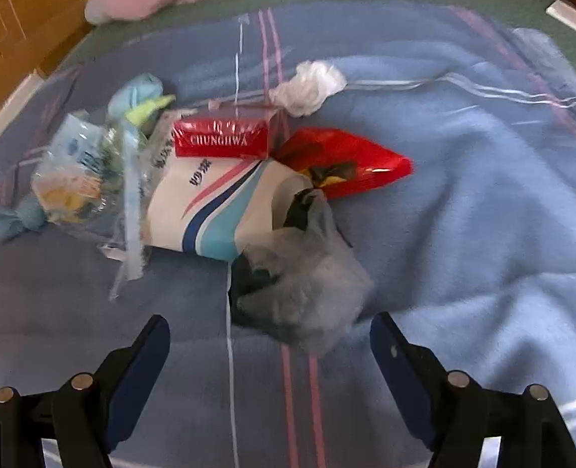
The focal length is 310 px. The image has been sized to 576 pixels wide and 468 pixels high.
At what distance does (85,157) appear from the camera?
0.194 m

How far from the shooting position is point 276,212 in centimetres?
15.3

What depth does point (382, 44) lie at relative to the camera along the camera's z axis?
30.0 cm

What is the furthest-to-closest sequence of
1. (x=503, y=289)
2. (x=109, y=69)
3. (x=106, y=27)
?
(x=106, y=27) → (x=109, y=69) → (x=503, y=289)

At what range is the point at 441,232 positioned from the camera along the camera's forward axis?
0.589 feet

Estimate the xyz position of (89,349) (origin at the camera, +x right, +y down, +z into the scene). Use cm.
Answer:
(-13.3, 7.8, 16.7)

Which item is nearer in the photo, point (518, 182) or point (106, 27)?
point (518, 182)

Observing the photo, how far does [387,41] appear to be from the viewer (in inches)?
11.93

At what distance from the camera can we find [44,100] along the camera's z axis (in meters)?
0.385

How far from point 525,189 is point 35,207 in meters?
0.412

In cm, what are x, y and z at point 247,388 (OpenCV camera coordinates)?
(-2.1, 8.2, 15.0)

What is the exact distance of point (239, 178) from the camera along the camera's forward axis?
0.170 meters

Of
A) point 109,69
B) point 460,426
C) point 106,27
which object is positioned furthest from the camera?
point 106,27

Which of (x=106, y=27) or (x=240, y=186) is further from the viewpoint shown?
(x=106, y=27)

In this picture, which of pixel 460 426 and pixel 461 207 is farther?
pixel 461 207

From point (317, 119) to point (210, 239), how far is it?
0.143 m

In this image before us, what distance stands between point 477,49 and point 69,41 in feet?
2.921

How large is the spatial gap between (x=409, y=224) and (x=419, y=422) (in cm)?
13.8

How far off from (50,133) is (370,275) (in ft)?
1.388

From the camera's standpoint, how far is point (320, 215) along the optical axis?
138 mm

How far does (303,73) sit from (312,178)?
0.127 meters

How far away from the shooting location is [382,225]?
0.618 ft

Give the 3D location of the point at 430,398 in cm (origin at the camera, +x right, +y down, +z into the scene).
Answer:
(3.8, 4.3, 6.7)
